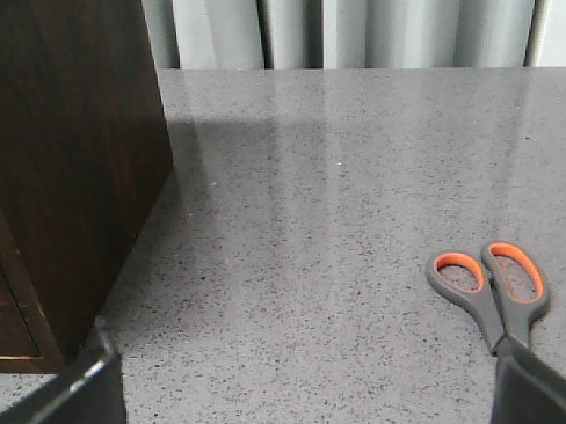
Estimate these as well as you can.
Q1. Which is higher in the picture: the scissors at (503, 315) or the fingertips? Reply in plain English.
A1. In the picture, the scissors at (503, 315) appears higher than the fingertips.

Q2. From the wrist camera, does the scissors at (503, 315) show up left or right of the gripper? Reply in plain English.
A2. Right for the scissors at (503, 315).

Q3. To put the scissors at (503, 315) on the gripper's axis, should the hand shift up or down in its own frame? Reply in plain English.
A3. Move down.

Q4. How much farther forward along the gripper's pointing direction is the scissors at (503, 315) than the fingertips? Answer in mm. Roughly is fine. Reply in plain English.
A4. 216 mm in the pointing direction.

